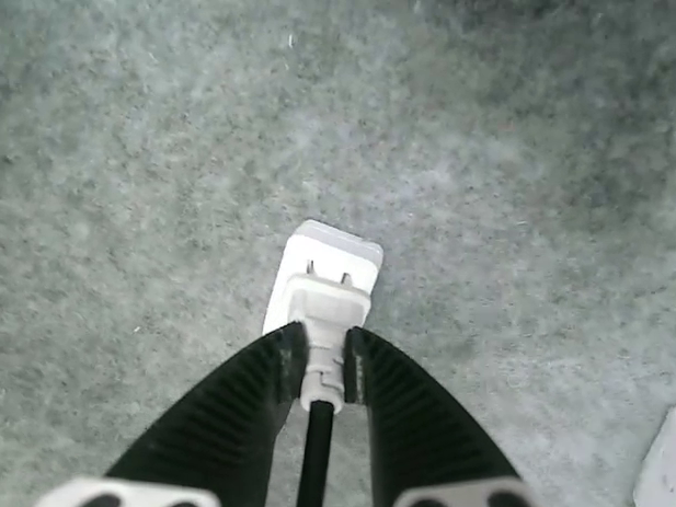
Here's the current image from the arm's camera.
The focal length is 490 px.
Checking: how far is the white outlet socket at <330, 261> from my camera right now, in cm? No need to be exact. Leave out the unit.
16

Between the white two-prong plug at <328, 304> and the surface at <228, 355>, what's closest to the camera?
white two-prong plug at <328, 304>

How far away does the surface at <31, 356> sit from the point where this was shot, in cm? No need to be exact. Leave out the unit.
21

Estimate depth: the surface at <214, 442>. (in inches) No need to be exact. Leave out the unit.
3

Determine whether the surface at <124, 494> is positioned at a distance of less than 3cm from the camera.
No.

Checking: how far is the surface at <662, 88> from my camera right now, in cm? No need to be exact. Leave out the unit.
13

